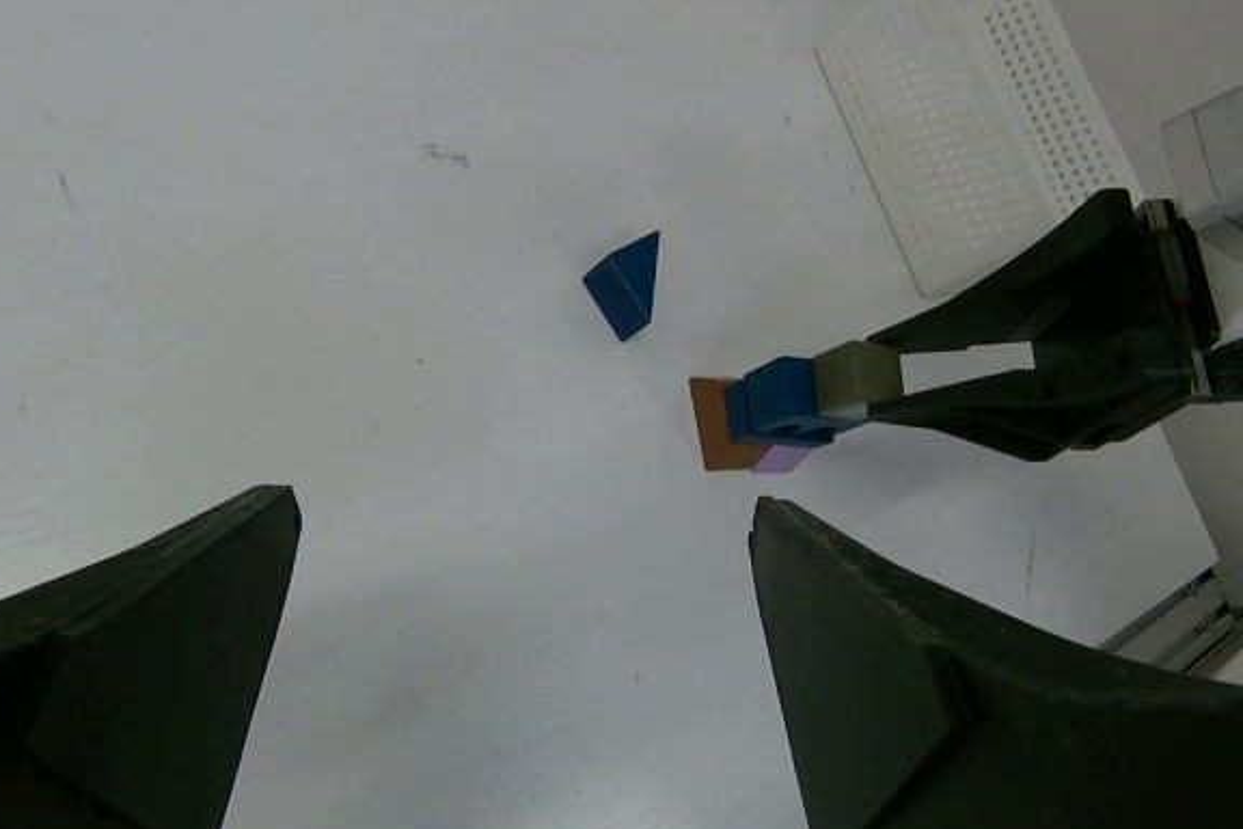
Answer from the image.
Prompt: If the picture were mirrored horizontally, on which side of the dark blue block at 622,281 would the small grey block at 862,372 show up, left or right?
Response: left

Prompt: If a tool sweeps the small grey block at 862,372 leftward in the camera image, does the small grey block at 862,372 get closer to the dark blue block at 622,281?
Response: yes

